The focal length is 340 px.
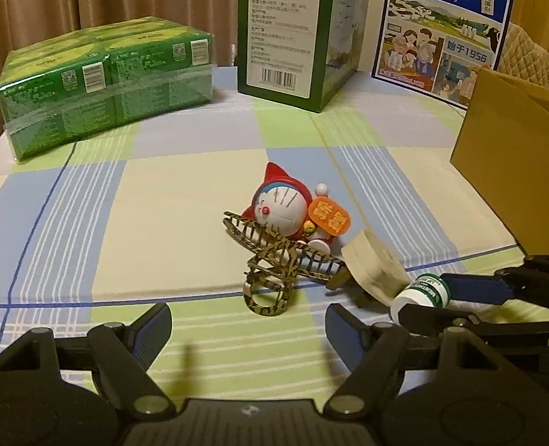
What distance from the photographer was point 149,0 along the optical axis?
1032 millimetres

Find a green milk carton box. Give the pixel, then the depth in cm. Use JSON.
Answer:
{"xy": [294, 28], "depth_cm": 36.0}

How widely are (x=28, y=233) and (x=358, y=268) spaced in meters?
0.263

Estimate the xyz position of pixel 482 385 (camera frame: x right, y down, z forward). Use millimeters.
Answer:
(49, 37, 59)

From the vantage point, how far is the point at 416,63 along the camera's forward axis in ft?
1.697

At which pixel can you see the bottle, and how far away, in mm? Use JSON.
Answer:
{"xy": [420, 299], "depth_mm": 188}

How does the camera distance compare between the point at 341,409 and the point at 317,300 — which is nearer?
the point at 341,409

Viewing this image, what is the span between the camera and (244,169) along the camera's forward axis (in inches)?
12.52

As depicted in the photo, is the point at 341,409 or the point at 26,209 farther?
the point at 26,209

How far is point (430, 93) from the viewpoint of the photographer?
540 mm

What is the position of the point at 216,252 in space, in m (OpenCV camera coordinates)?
(-0.042, 0.022, 0.240)

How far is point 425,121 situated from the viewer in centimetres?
45.3

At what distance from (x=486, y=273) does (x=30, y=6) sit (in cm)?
156.6

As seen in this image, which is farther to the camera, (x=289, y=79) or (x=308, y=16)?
(x=289, y=79)

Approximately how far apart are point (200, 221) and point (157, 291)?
7.2 centimetres

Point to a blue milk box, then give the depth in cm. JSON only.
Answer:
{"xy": [442, 19], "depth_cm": 44.2}

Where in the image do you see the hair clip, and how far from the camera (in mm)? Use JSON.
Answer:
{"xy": [272, 265], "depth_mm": 232}

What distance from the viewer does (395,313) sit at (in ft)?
0.661

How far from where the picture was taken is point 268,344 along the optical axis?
192mm

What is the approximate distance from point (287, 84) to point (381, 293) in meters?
0.316

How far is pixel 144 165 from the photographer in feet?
1.016

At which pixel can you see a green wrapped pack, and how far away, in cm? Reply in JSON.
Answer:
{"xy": [106, 86], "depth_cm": 31.5}
